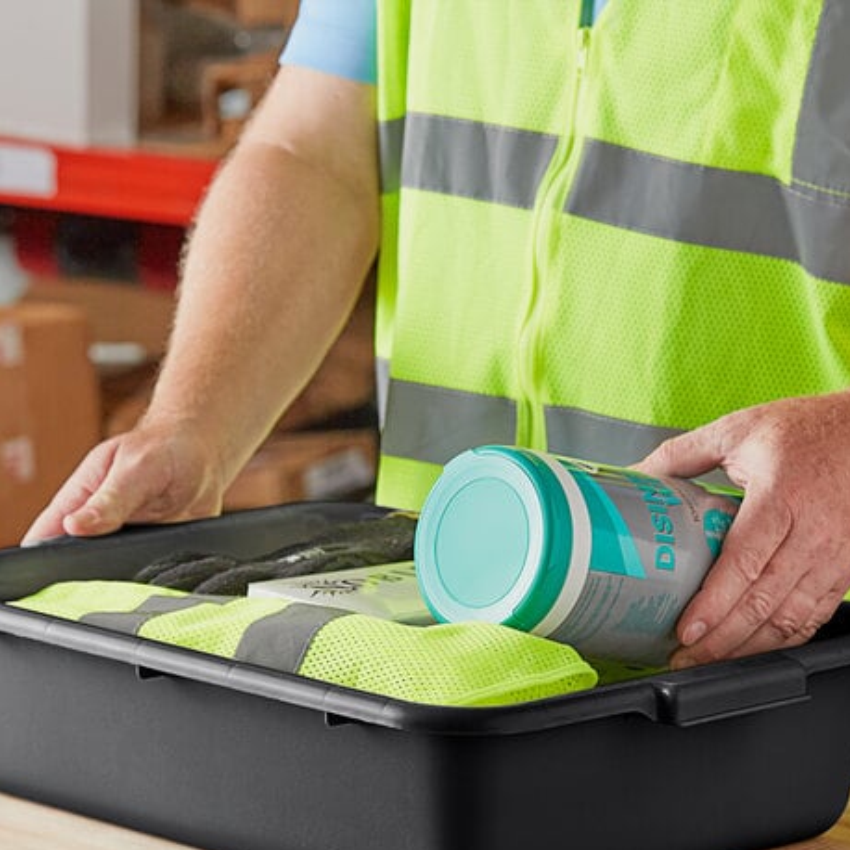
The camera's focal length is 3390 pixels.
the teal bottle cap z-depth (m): 1.93
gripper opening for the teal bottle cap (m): 0.10
